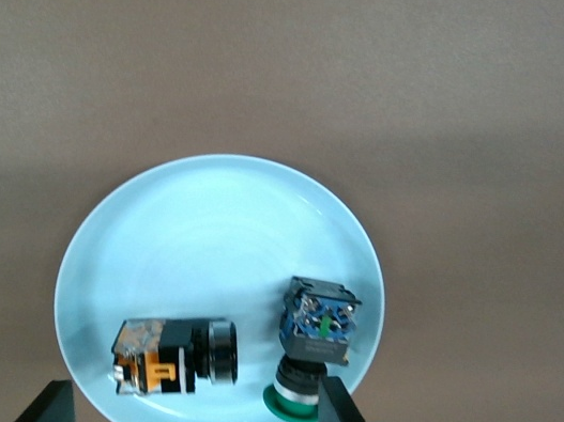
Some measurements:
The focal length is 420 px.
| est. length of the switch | 6.6 cm |
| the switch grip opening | 4.1 cm |
